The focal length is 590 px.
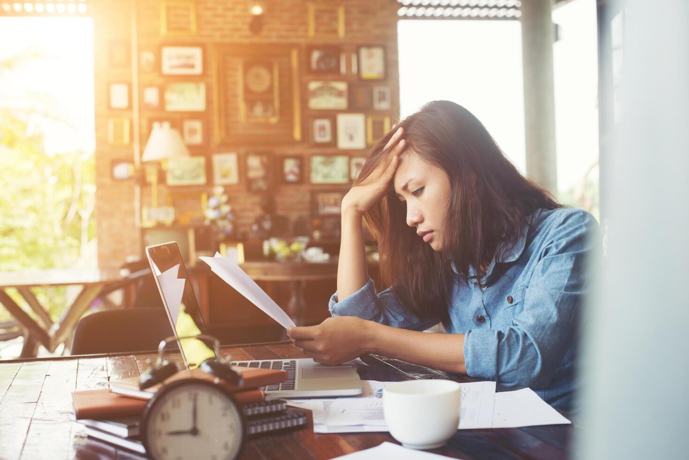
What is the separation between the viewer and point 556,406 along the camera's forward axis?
4.22 feet

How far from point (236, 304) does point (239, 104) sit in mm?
2150

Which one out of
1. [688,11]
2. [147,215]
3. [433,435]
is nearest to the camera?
[688,11]

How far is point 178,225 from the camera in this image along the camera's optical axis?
5492 millimetres

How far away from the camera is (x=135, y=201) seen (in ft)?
20.1

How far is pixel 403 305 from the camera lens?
1.65 metres

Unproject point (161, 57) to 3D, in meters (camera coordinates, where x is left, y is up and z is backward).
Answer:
(1.89, 1.77, -6.13)

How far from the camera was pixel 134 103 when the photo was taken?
6074 millimetres

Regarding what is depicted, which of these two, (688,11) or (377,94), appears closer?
(688,11)

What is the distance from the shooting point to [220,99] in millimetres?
6180

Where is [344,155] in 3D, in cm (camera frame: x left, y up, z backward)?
(-1, 81, -649)

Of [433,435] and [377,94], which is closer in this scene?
[433,435]

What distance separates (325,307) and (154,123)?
2637mm

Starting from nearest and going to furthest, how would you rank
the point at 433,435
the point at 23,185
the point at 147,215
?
1. the point at 433,435
2. the point at 147,215
3. the point at 23,185

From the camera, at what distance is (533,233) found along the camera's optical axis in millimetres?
1405

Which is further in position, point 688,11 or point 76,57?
point 76,57

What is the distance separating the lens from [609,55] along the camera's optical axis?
143 inches

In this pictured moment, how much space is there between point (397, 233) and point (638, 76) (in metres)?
1.23

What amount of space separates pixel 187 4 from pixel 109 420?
19.8ft

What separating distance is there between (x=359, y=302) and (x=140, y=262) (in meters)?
3.15

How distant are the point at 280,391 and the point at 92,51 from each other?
236 inches

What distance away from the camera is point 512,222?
4.57ft

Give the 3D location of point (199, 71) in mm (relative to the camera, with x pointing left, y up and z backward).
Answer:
(1510, 1649, -6180)
